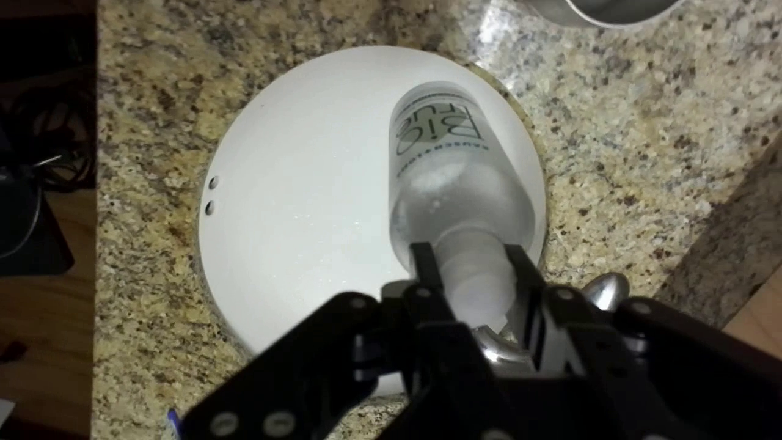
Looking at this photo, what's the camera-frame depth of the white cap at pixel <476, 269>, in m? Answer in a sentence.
The distance between the lens and the white cap at pixel <476, 269> is 0.138 m.
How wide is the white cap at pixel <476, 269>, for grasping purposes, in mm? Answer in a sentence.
The breadth of the white cap at pixel <476, 269> is about 23 mm.
